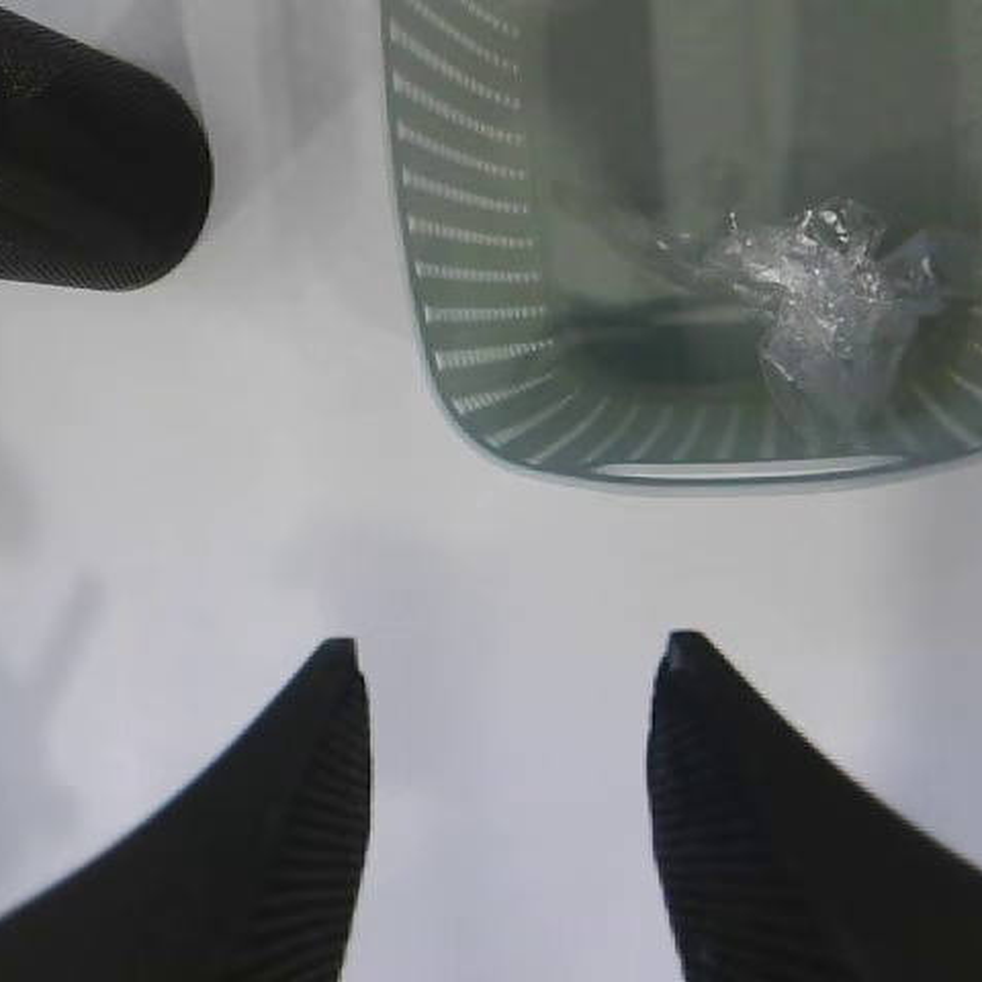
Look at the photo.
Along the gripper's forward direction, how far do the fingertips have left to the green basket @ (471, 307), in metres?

0.162 metres along the approach axis.

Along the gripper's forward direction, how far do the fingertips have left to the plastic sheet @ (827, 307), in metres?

0.142 metres along the approach axis.

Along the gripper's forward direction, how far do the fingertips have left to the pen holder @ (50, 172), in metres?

0.193 metres along the approach axis.

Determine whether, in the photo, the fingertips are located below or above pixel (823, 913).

In the photo, the fingertips are above pixel (823, 913).

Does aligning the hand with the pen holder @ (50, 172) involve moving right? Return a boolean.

false

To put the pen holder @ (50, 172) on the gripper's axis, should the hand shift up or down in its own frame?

Shift up.

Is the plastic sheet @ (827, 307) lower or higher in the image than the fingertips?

In the image, the plastic sheet @ (827, 307) appears higher than the fingertips.

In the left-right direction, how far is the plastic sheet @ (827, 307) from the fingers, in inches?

That's 3.3 inches to the right.

